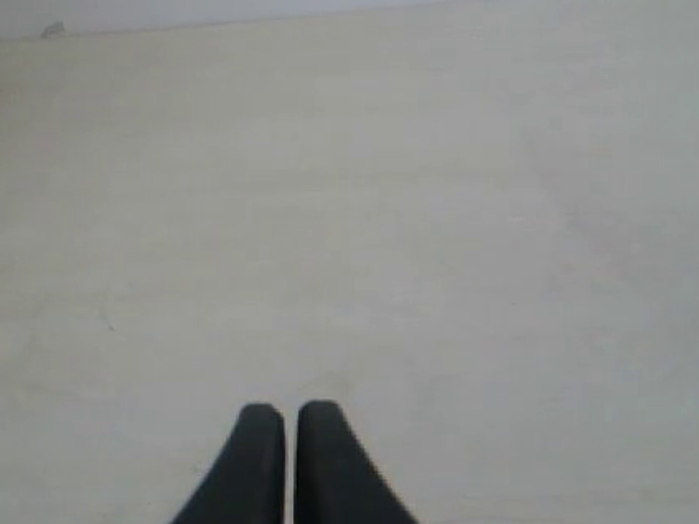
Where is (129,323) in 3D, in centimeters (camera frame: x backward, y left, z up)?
(-38.4, 10.5, -3.0)

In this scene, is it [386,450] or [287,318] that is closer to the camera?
[386,450]

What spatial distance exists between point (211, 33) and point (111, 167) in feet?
0.67

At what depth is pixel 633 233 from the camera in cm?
41.8

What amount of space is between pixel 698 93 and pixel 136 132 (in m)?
0.36

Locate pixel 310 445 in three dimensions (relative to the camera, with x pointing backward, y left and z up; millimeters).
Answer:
(-101, 5, -23)

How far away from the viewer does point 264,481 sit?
91 millimetres

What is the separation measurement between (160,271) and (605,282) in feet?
0.71

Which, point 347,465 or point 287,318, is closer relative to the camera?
point 347,465

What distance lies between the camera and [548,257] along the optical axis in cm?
40.6

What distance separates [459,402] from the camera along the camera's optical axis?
0.34 metres

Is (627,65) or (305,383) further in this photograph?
(627,65)

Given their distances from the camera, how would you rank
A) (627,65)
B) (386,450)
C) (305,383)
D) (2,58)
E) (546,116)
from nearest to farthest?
(386,450) → (305,383) → (546,116) → (627,65) → (2,58)

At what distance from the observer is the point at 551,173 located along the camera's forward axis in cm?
46.4

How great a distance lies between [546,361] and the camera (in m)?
0.35

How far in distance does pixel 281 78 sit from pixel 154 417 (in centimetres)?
31.3

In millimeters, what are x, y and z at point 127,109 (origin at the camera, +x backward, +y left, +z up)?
(-555, 154, 106)

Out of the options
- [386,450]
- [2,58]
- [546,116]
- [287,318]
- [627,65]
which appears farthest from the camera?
[2,58]

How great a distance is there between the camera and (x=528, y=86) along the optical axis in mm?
545

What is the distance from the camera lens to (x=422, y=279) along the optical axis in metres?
0.40

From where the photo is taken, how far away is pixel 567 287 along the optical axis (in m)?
0.39

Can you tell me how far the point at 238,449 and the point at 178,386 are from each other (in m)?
0.26

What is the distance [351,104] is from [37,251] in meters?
0.23
